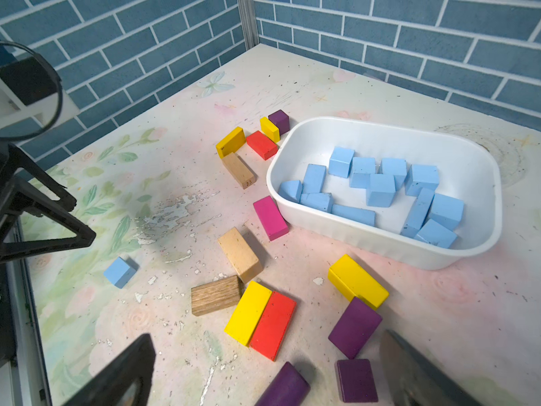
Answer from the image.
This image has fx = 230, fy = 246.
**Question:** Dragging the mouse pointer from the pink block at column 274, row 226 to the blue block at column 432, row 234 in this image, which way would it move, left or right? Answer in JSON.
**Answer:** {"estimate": "right"}

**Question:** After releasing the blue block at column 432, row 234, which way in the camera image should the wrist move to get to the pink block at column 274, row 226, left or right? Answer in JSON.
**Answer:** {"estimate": "left"}

